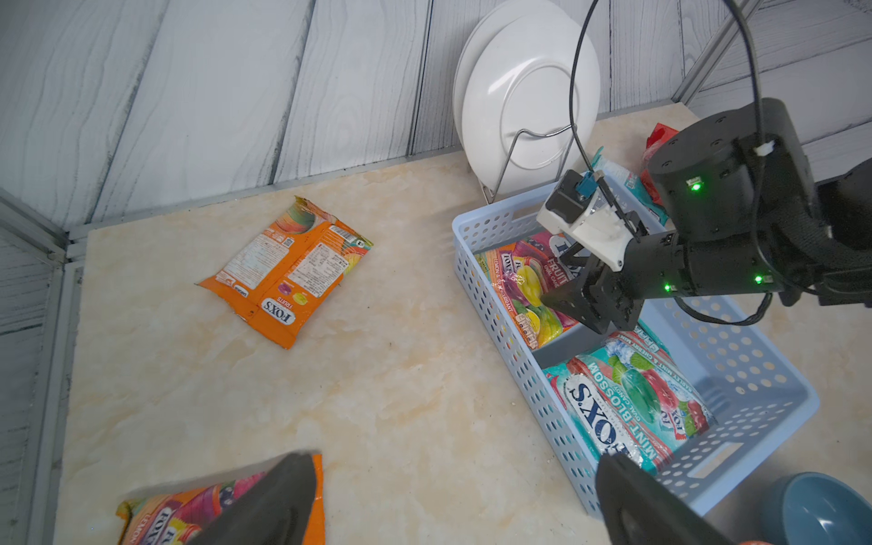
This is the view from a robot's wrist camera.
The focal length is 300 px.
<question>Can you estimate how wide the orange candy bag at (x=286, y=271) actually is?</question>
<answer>around 15.9 cm</answer>
